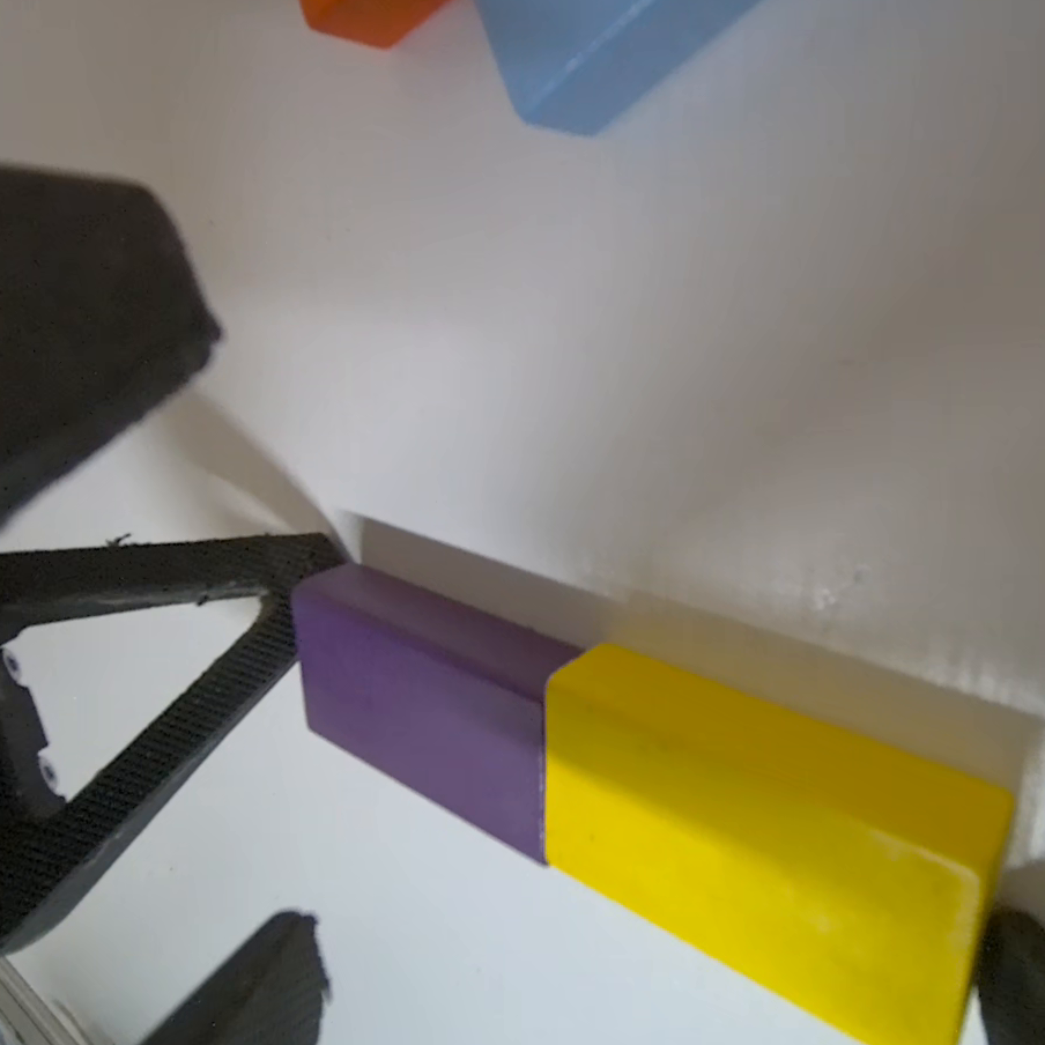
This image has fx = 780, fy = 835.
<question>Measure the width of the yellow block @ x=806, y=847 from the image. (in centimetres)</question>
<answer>About 3 cm</answer>
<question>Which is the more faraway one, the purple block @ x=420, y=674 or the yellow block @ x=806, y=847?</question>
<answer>The purple block</answer>
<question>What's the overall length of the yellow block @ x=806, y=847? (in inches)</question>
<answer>About 2 in</answer>
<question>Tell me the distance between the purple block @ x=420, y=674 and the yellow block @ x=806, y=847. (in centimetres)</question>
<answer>About 6 cm</answer>
